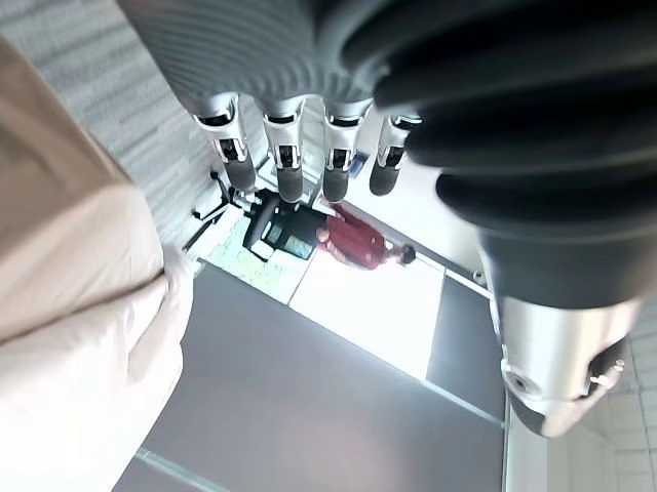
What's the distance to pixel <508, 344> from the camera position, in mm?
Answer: 107 millimeters.
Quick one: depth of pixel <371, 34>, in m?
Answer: Somewhere near 0.06 meters.
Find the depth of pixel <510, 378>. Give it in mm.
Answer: The camera is 117 millimeters from pixel <510, 378>.
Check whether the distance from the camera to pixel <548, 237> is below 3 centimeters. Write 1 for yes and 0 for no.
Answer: 0
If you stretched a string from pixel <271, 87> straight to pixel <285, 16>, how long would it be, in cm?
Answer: About 2 centimeters, straight-line.
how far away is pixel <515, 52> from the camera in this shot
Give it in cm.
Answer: Maybe 5 centimeters.
